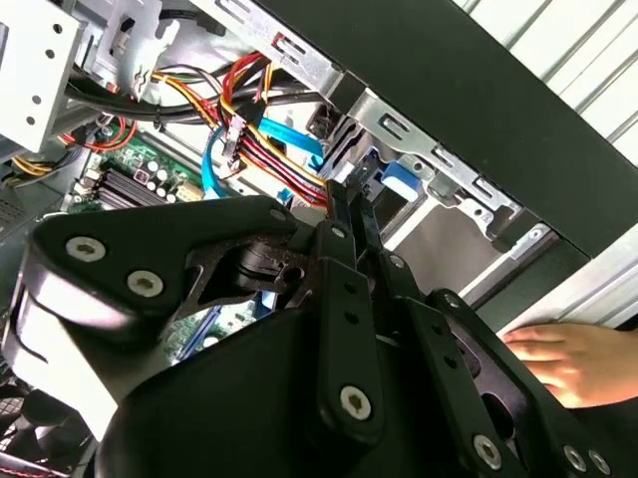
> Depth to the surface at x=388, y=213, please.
0.185 meters
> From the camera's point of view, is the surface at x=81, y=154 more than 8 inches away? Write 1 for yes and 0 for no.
1
